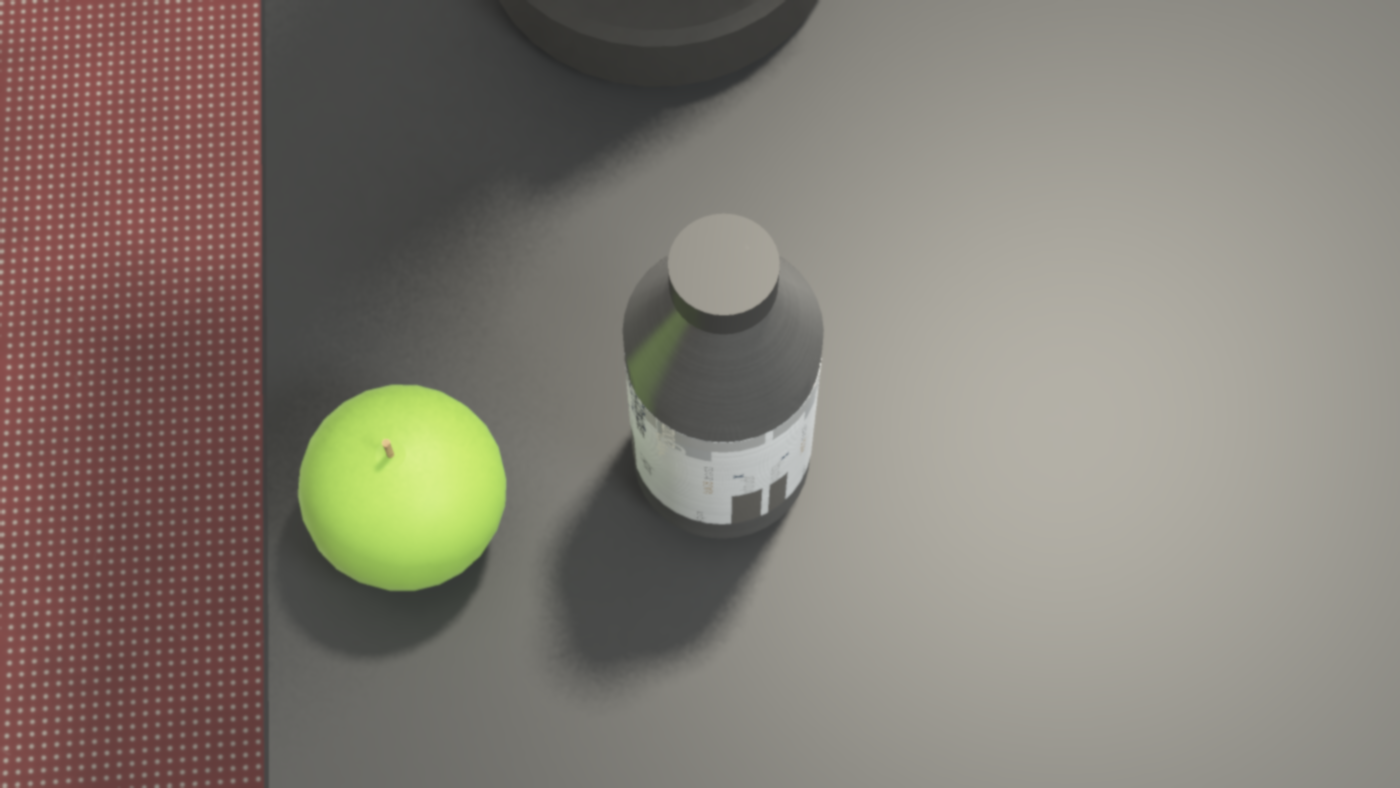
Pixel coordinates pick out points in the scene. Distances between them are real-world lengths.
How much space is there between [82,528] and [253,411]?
14.1 centimetres

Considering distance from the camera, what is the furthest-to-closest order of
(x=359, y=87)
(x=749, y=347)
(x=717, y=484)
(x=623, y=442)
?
(x=359, y=87), (x=623, y=442), (x=717, y=484), (x=749, y=347)

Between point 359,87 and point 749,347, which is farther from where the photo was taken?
point 359,87

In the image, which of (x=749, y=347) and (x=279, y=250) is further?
(x=279, y=250)

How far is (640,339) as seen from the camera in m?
0.649

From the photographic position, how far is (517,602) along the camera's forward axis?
735 millimetres

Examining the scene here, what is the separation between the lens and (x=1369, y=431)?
2.479 feet

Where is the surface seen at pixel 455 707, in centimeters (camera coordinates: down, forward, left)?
(9.8, 72.2, 7.7)

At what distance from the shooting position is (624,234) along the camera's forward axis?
30.85 inches

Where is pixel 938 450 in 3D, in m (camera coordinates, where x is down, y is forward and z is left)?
(0.018, 0.754, -0.078)

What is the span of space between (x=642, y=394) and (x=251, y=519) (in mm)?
977

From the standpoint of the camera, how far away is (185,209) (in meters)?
1.676

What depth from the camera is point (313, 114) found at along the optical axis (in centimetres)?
80.2

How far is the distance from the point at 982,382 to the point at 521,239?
0.163m

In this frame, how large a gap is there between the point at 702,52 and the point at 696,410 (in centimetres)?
18.2

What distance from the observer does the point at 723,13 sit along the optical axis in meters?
0.775

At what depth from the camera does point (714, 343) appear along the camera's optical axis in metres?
0.630
